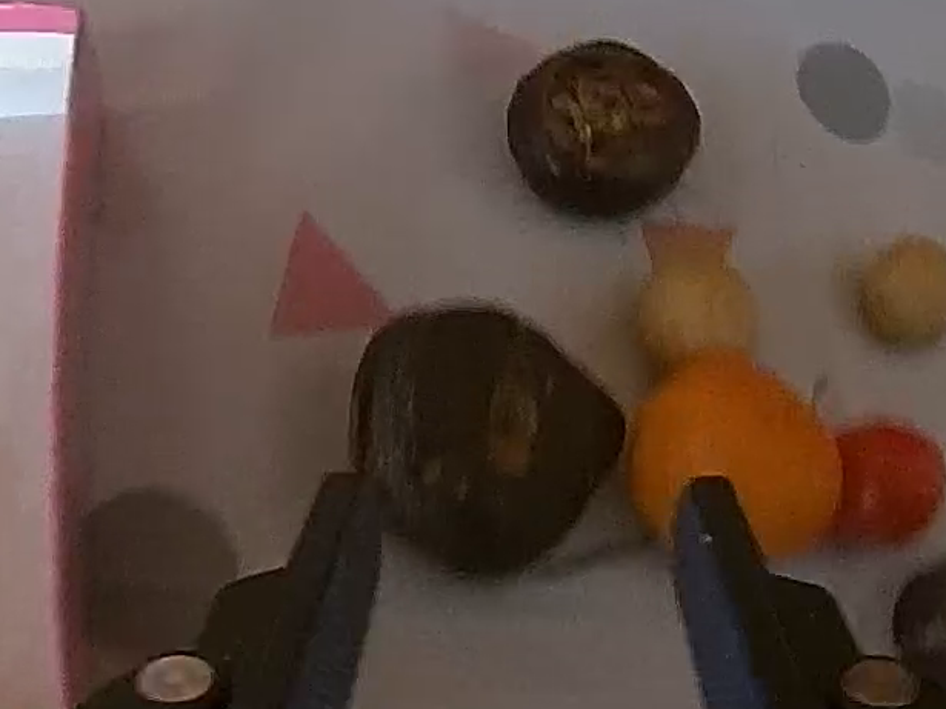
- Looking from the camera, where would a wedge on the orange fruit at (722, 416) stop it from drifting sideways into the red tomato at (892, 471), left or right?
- Right
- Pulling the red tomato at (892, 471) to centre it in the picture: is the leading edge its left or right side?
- Left
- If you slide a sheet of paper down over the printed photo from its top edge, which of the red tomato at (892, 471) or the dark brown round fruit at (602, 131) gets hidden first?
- The dark brown round fruit
